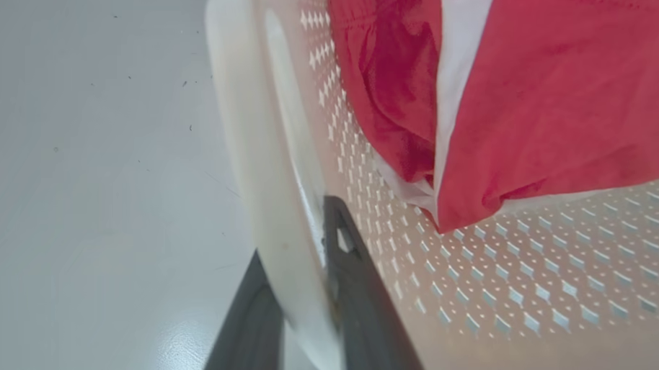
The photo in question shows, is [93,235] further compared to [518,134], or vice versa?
[93,235]

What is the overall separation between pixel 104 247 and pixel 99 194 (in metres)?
0.042

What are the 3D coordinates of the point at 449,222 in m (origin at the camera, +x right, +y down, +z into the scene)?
(0.058, 0.018, 0.176)

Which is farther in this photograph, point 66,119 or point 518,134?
point 66,119

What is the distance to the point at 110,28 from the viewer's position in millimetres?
201

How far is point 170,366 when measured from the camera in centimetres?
28.5

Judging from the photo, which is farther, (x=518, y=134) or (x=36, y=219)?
(x=36, y=219)

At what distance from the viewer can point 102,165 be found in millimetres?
235

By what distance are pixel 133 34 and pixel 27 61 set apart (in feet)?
0.249

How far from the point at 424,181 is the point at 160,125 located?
16.9 cm

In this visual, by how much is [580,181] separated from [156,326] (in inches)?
11.63

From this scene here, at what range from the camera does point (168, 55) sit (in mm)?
208

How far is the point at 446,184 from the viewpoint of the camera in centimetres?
16.4

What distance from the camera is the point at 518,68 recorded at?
136 millimetres

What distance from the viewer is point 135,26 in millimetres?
201

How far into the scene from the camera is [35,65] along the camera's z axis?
0.210m

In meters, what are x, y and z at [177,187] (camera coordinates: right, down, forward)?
(-0.105, 0.002, 0.241)

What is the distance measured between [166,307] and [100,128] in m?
0.141

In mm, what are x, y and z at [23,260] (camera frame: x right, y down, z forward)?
(-240, 60, 267)

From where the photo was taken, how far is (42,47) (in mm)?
205

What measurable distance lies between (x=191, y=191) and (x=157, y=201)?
0.085 feet
